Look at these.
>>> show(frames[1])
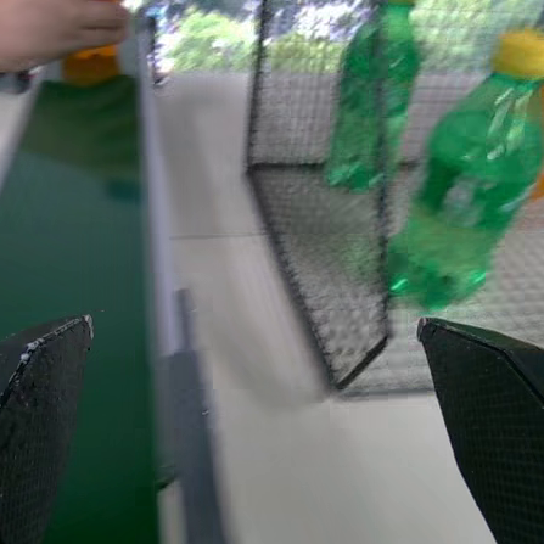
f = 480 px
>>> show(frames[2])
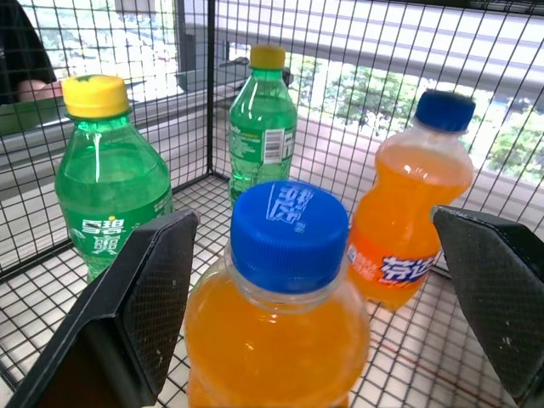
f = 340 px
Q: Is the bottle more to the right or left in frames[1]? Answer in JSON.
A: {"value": "right"}
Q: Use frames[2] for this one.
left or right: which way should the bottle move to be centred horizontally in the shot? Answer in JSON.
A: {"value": "right"}
